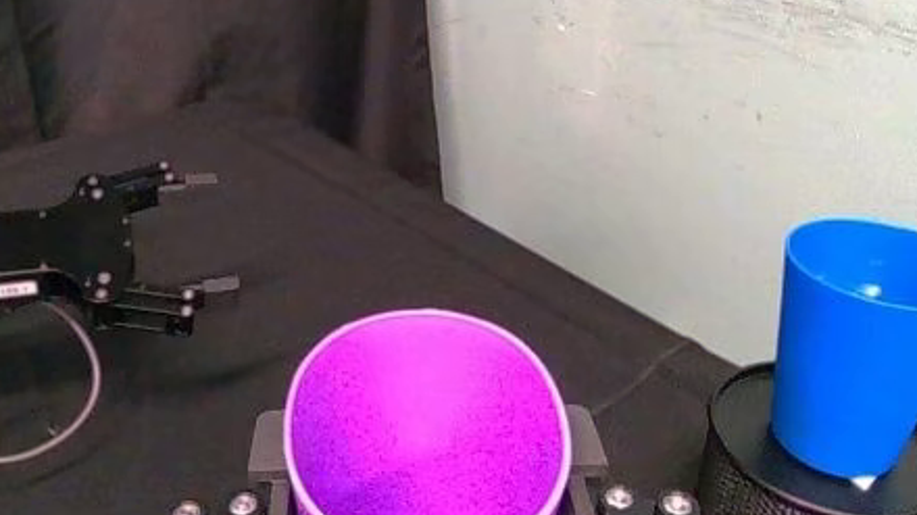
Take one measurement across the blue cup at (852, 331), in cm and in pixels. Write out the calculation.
Actual size ≈ 9.4 cm
Edges: (788, 449), (908, 229)
Apparent size = sqrt((908 - 788)^2 + (449 - 229)^2) = 251 px
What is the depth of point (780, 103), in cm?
71.6
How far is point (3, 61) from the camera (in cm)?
81.5
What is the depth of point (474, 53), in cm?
104.9
